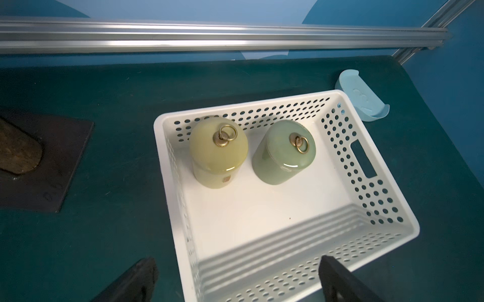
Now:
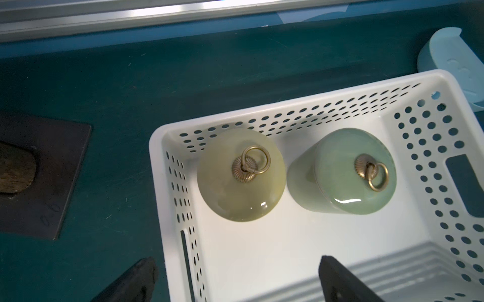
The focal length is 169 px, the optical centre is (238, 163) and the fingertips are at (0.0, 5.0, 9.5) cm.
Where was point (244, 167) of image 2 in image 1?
[221, 136]
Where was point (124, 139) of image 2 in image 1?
[122, 134]
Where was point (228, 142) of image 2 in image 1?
[210, 123]
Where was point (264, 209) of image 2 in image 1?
[235, 164]
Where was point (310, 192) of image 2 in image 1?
[267, 168]
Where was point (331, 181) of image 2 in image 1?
[277, 150]
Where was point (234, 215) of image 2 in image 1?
[215, 167]
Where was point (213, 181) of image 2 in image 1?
[201, 146]
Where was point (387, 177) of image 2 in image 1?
[308, 145]
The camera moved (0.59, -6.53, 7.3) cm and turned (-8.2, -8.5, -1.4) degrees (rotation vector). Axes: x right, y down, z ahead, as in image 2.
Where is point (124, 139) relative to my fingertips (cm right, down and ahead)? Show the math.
In image 1: (122, 134)
Lens distortion: small
Corrected for the turn = (122, 134) rotated by (8.2, 8.5, 1.4) degrees = (153, 109)
Parallax in y = 109 − 139 = -30 px
Pixels from centre = 109 − 163 = -54 px
Depth = (focal length × move down − pixels from centre × move ahead) ÷ parallax = (169 × (-6.53) − (-54) × 7.3) ÷ (-30) = (-1103.57 − (-394.2)) ÷ (-30) = -709.37 ÷ (-30) = 23.6 cm
Right of the camera ≈ -15.9 cm
Down from the camera ≈ -3.1 cm
Offset = (right, down, depth) − fingertips = (-15.9, -3.1, 23.6) − (0.0, 5.0, 9.5) = (-15.9, -8.1, 14.1) cm
Between the fingers? no
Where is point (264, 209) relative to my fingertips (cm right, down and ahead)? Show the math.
In image 1: (235, 164)
Lens distortion: small
Corrected for the turn = (235, 164) rotated by (8.2, 8.5, 1.4) degrees = (261, 140)
Parallax in y = 140 − 209 = -69 px
Pixels from centre = 140 − 163 = -23 px
Depth = (focal length × move down − pixels from centre × move ahead) ÷ parallax = (169 × (-6.53) − (-23) × 7.3) ÷ (-69) = (-1103.57 − (-167.9)) ÷ (-69) = -935.67 ÷ (-69) = 13.6 cm
Right of the camera ≈ 2.1 cm
Down from the camera ≈ 3.4 cm
Offset = (right, down, depth) − fingertips = (2.1, 3.4, 13.6) − (0.0, 5.0, 9.5) = (2.1, -1.6, 4.1) cm
Between the fingers? no
